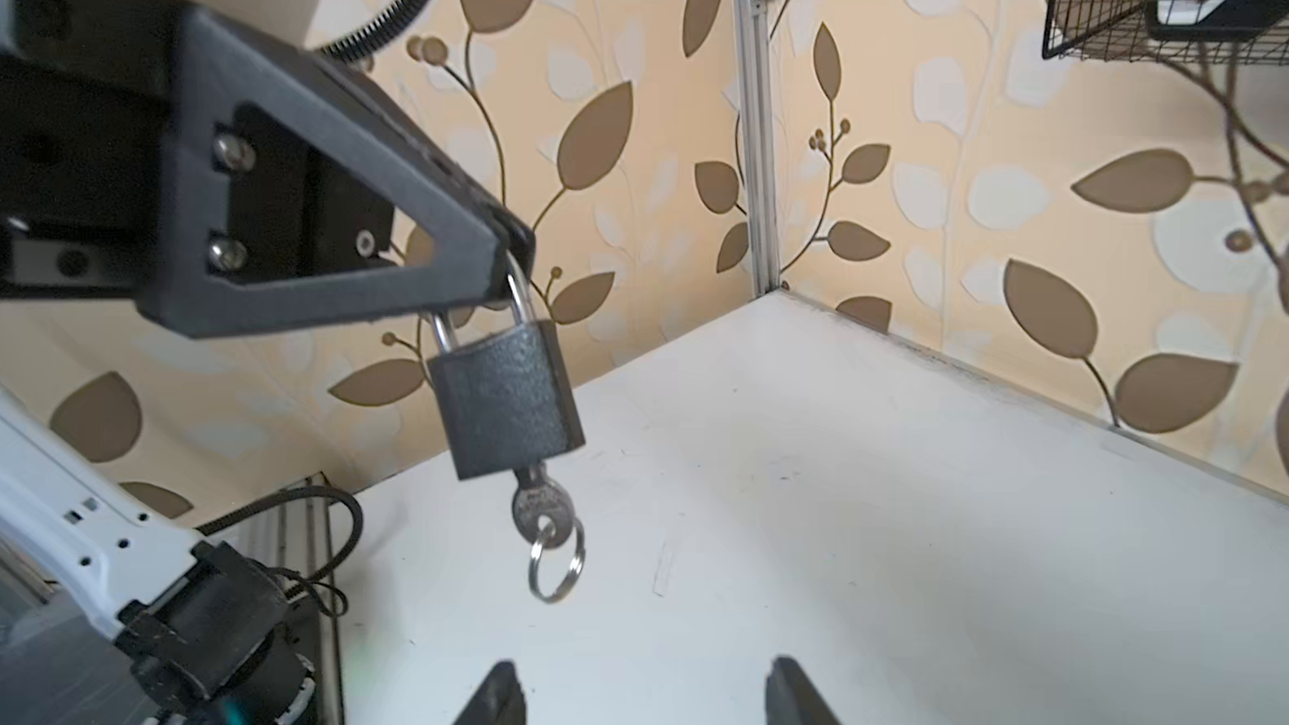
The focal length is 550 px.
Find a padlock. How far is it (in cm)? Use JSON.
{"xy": [498, 381], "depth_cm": 12.1}
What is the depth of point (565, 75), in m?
0.687
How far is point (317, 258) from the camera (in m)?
0.143
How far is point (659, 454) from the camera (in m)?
0.625
